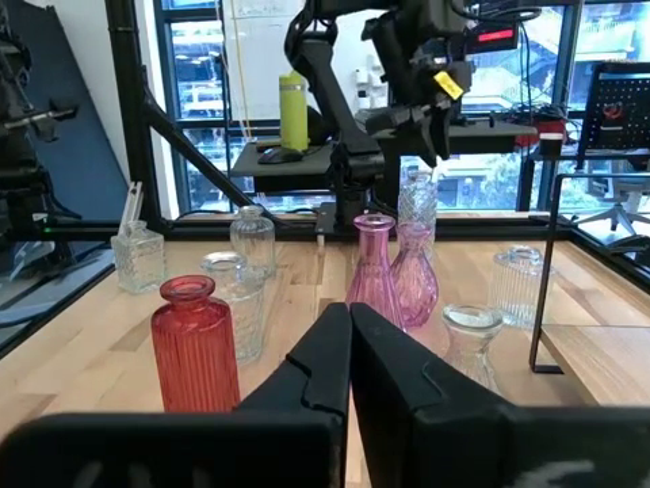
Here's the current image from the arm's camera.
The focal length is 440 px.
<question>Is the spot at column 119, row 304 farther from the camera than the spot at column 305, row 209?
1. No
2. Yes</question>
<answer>1.</answer>
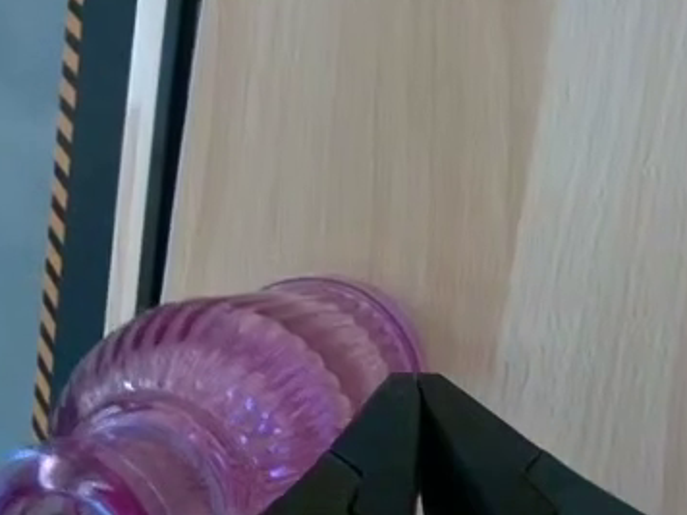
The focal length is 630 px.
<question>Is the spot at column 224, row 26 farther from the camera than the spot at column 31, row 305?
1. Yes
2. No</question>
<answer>2.</answer>
